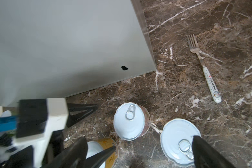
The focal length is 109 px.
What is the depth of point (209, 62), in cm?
28.0
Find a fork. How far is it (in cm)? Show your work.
Position in the image: (202, 65)
Edge pixels: (189, 35), (217, 102)
Size in pixels = √((217 − 189)² + (102 − 35)²) = 73 px
Physical size ≈ 18.6 cm
Depth = focal length × physical size / size in pixels = 109 × 18.6 / 73 = 27.8 cm
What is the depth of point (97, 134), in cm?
31.8
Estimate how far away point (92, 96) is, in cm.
36.2
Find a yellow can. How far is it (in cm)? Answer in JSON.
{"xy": [111, 161], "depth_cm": 26.3}
